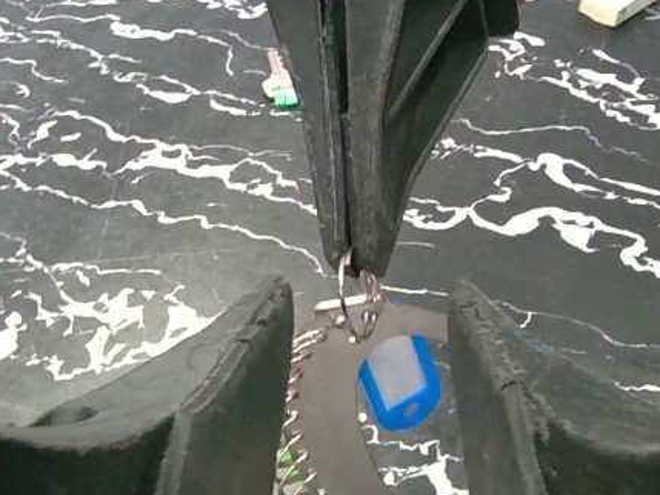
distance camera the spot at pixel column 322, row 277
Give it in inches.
Roughly 12.8 inches.

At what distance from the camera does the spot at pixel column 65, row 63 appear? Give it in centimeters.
I'd say 46.0 centimeters.

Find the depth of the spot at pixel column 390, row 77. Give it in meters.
Maybe 0.147 meters.

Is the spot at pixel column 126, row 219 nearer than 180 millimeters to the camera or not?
no

